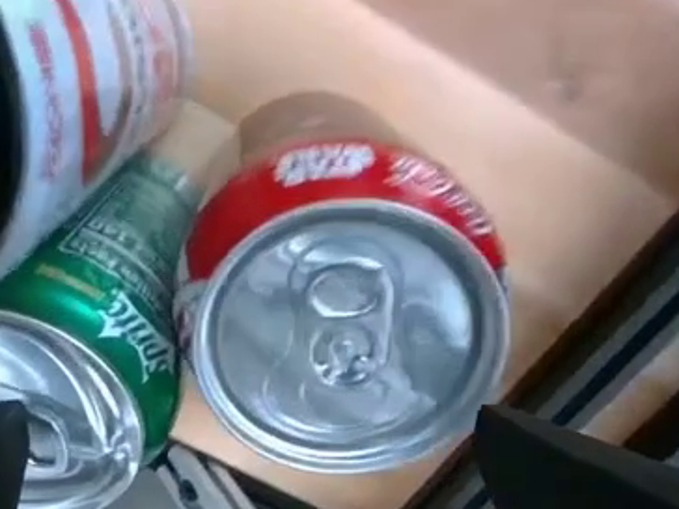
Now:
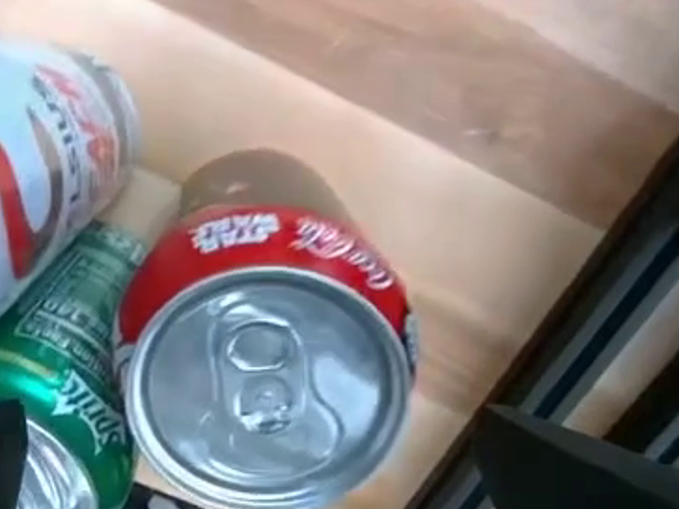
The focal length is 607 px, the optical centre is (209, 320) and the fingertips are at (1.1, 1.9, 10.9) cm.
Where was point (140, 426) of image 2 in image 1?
[204, 368]
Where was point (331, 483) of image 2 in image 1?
[404, 443]
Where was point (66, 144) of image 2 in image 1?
[136, 46]
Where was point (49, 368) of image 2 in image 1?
[95, 287]
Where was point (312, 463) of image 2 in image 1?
[386, 420]
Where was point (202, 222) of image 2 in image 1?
[285, 151]
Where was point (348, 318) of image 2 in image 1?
[443, 265]
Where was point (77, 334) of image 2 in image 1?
[124, 256]
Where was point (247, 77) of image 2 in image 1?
[314, 11]
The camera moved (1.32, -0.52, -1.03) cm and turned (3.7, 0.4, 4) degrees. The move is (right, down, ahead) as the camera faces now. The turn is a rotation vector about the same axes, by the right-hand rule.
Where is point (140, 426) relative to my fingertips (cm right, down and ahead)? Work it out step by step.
Same point in image 1: (204, 368)
Lens distortion: small
Corrected for the turn = (204, 368) rotated by (-3.7, -0.4, -4) degrees = (204, 408)
Disparity in x = 204 − 140 = 64 px
Pixels from centre = 204 − 209 = -5 px
Depth = (focal length × move right − pixels from centre × move ahead) / disparity = (607 × 1.32 − (-5) × (-1.03)) / 64 = (801.24 − 5.15) / 64 = 796.09 / 64 = 12.4 cm
Right of the camera = (x − centre x) × depth / focal length = (140 − 209) × 12.4 / 607 = -1.4 cm
Down from the camera = (y − centre y) × depth / focal length = (426 − 320) × 12.4 / 607 = 2.2 cm
Offset = (right, down, depth) − fingertips = (-1.4, 2.2, 12.4) − (1.1, 1.9, 10.9) = (-2.5, 0.3, 1.5) cm
Between the fingers? maybe
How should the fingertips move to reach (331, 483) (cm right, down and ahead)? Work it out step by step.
Same point in image 1: (404, 443)
Lens distortion: small
Corrected for the turn = (404, 443) rotated by (-3.7, -0.4, -4) degrees = (412, 470)
Disparity in x = 412 − 331 = 81 px
Pixels from centre = 412 − 209 = 203 px
Depth = (focal length × move right − pixels from centre × move ahead) / disparity = (607 × 1.32 − 203 × (-1.03)) / 81 = (801.24 − (-209.09)) / 81 = 1010.33 / 81 = 12.5 cm
Right of the camera = (x − centre x) × depth / focal length = (331 − 209) × 12.5 / 607 = 2.5 cm
Down from the camera = (y − centre y) × depth / focal length = (483 − 320) × 12.5 / 607 = 3.4 cm
Offset = (right, down, depth) − fingertips = (2.5, 3.4, 12.5) − (1.1, 1.9, 10.9) = (1.4, 1.5, 1.6) cm
Between the fingers? no
